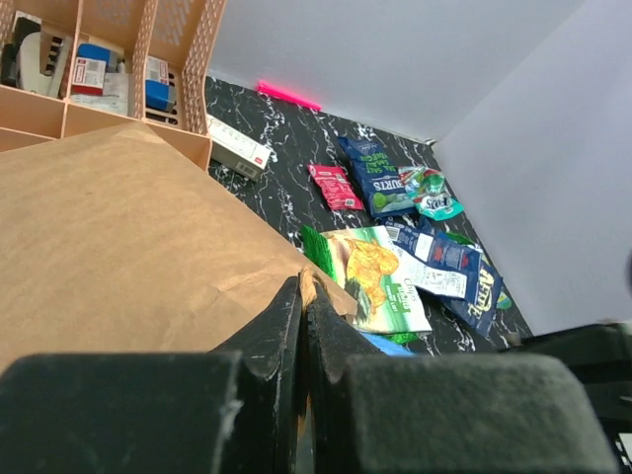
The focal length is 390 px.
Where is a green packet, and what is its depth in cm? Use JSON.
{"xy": [425, 183], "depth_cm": 84.1}
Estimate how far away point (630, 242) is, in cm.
71.5
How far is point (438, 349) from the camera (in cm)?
62.9
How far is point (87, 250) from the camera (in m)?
0.228
